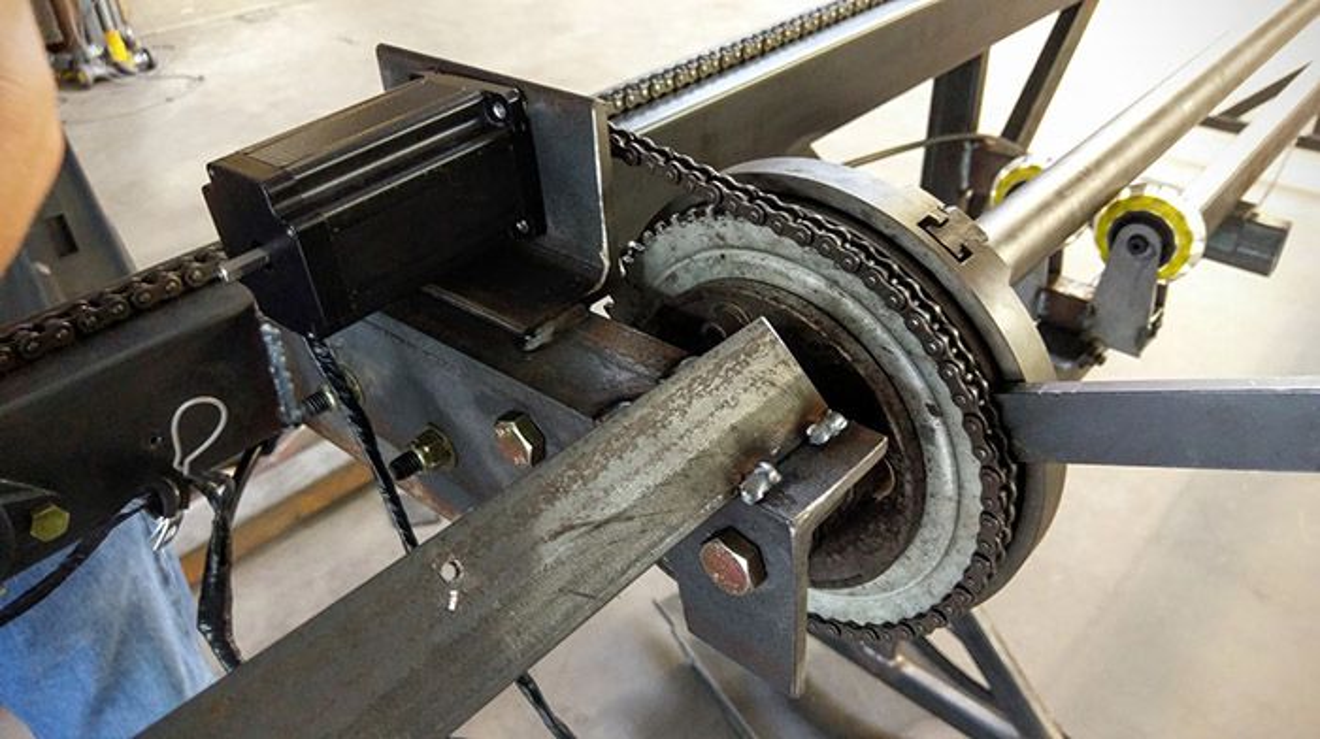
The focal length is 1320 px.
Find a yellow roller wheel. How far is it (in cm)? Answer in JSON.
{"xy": [1160, 219], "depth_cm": 91.5}
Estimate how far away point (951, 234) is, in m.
0.609
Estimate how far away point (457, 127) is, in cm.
60.0
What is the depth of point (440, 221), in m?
0.608
